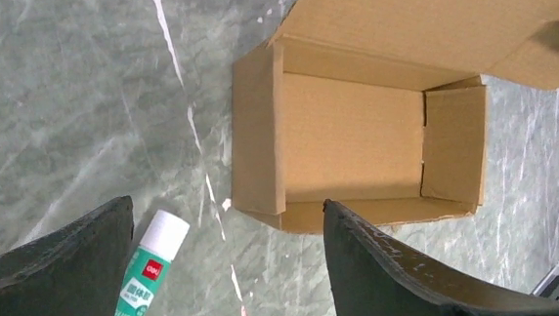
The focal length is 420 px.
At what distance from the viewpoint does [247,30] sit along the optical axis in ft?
0.89

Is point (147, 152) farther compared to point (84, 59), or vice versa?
point (147, 152)

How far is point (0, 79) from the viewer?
0.18m

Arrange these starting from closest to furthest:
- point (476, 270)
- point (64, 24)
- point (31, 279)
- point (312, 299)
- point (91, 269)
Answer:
1. point (31, 279)
2. point (91, 269)
3. point (64, 24)
4. point (312, 299)
5. point (476, 270)

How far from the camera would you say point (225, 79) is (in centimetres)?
25.9

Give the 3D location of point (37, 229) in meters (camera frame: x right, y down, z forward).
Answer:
(-0.114, 0.034, 0.188)

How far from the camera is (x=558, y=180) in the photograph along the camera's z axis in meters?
0.60

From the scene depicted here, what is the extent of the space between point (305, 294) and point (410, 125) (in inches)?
6.36

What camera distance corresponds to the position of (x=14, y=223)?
0.597 feet

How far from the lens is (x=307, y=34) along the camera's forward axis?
22.5 centimetres

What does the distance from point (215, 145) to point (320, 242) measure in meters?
0.11

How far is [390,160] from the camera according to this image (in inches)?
13.43

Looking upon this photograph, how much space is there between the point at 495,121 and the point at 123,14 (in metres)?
0.42

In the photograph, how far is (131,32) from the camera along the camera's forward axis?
22.0 centimetres

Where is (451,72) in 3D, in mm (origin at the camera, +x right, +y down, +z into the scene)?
(115, -58, 295)

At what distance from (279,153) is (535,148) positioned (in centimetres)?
46.0

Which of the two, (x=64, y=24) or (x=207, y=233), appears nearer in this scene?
(x=64, y=24)

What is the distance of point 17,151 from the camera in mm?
184

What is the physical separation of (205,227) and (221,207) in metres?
0.02

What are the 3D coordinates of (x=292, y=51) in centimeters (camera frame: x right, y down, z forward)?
(0.7, -6.1, 24.2)

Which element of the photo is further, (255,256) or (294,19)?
(255,256)

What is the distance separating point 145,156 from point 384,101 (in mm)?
195

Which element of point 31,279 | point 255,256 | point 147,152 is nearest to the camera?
point 31,279
